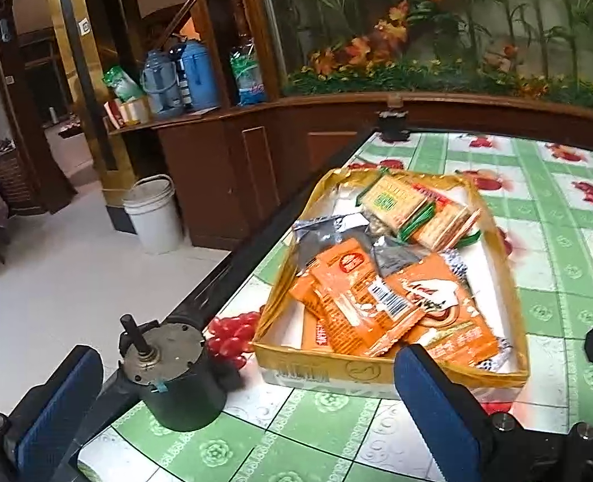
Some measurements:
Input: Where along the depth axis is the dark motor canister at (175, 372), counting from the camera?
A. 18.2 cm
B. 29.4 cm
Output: A
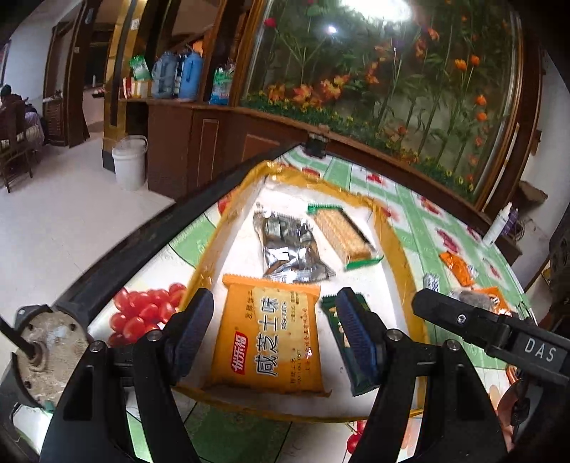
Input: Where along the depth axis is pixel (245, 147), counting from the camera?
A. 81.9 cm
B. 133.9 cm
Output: B
